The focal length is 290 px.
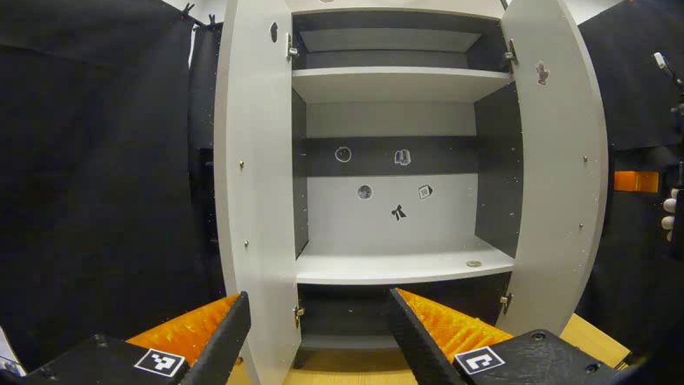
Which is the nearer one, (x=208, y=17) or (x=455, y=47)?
(x=455, y=47)

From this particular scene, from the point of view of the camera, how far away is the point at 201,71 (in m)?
1.02

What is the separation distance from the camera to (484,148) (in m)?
0.68

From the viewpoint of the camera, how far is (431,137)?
73.1cm

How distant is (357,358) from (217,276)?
82.5cm

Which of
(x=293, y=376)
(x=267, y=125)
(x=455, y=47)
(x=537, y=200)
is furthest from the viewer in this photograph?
(x=455, y=47)

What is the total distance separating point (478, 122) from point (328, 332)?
0.73 meters

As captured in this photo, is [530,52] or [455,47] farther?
[455,47]

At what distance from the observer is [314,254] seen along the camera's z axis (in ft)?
2.19

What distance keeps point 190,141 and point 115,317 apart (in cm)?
88.2

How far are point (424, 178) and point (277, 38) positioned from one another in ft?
1.79

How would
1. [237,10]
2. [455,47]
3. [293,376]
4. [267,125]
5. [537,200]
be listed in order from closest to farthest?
[237,10]
[267,125]
[537,200]
[293,376]
[455,47]

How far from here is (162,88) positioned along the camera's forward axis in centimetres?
85.2

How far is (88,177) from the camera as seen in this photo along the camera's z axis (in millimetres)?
595

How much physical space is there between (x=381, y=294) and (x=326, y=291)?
0.16 metres

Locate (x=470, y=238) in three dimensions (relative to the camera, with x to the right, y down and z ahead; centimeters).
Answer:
(37.3, 15.5, 74.1)

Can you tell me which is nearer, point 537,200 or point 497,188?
point 537,200

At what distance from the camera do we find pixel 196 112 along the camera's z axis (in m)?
1.04

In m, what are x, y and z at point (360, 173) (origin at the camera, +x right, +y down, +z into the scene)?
(0.050, -0.057, 0.746)

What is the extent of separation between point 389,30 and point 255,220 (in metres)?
0.57

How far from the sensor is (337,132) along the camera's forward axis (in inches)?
28.86

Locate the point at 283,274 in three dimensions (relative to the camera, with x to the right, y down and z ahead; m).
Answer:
(-0.094, 0.155, 0.439)

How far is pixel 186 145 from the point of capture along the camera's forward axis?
1.02 metres
